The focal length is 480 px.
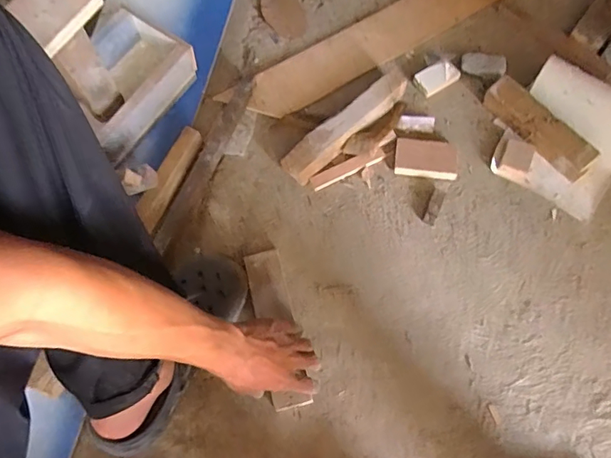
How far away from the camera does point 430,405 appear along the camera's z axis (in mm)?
638

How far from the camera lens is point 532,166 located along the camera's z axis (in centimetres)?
74.8

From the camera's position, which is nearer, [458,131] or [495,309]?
[495,309]

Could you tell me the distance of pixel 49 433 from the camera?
630 mm

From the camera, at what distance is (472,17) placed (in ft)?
2.91

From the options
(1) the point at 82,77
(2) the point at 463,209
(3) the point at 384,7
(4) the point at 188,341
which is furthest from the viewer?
(3) the point at 384,7

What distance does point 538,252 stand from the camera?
27.96 inches

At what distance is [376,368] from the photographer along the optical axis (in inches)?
25.97

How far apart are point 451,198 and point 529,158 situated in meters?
0.14

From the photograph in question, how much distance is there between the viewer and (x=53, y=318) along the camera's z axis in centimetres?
29.8

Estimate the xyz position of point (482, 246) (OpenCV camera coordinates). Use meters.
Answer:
(0.262, 0.026, 0.718)

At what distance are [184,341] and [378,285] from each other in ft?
1.16

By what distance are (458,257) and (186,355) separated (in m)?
0.44

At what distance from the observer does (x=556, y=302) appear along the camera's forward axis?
0.68 m

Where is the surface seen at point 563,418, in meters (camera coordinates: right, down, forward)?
(0.333, 0.245, 0.626)

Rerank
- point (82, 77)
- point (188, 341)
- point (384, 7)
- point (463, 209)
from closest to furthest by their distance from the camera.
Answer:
point (188, 341) → point (82, 77) → point (463, 209) → point (384, 7)

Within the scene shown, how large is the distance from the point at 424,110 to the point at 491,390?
0.45 m

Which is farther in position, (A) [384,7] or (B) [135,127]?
(A) [384,7]

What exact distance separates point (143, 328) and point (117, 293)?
0.149 feet

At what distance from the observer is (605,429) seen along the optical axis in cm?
61.8

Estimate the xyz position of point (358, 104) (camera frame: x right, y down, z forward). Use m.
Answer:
(0.084, -0.197, 0.765)

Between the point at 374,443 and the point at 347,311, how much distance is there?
6.83 inches

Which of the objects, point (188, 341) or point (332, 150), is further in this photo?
point (332, 150)
